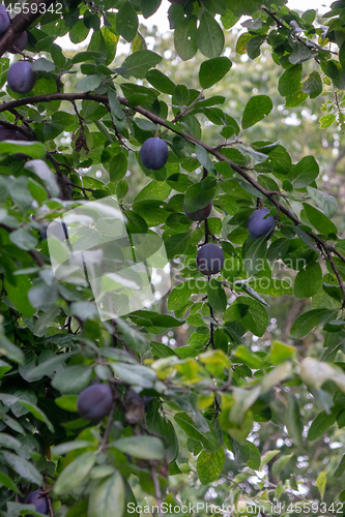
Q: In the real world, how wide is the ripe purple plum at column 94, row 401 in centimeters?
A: 3.5
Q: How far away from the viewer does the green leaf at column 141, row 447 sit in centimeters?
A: 62.8
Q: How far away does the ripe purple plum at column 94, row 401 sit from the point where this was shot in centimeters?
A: 69.3
